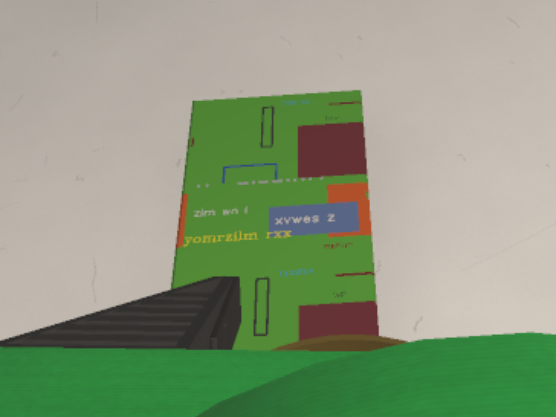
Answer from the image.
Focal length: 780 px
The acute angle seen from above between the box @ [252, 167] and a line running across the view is 89 degrees.
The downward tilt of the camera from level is 51 degrees.
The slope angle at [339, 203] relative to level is 0 degrees.
